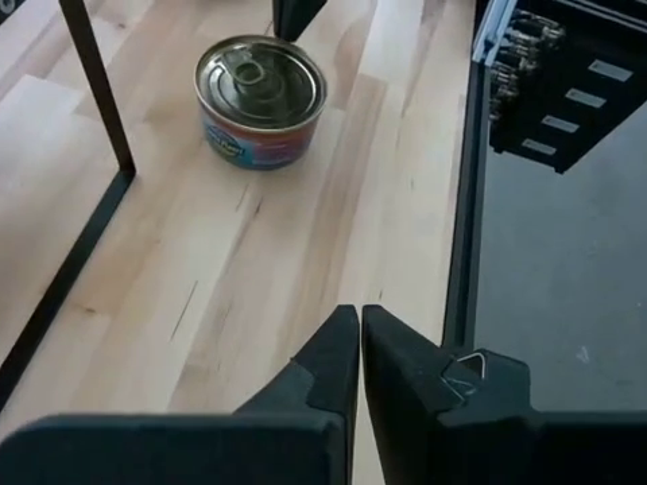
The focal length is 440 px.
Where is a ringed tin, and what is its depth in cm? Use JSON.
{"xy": [258, 76], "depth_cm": 27.7}
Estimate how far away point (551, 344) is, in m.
1.204
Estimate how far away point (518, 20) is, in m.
0.466
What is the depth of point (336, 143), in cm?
31.8
